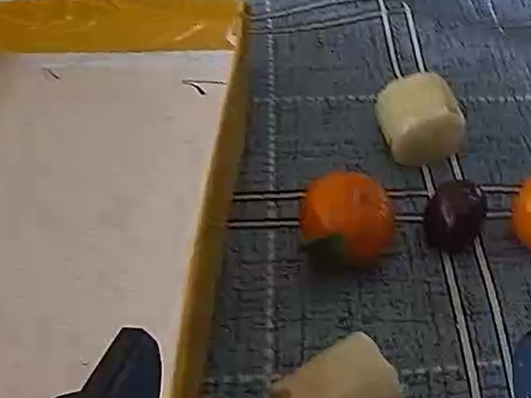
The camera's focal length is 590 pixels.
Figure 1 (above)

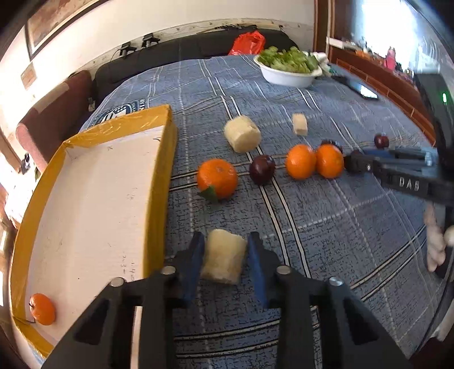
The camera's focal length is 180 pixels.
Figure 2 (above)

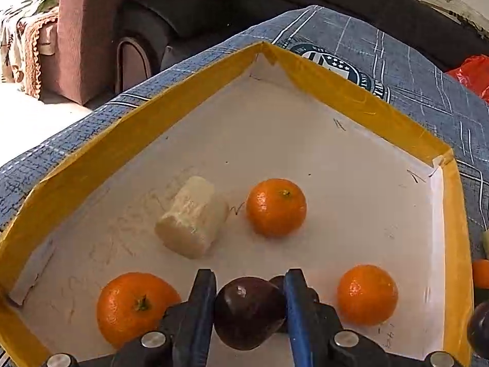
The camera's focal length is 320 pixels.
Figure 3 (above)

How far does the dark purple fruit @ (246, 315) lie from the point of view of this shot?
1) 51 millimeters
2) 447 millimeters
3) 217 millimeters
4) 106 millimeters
4

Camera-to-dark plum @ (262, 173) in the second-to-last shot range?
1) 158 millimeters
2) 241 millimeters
1

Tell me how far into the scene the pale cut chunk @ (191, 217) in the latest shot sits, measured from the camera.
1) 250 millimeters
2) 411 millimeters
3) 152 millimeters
3

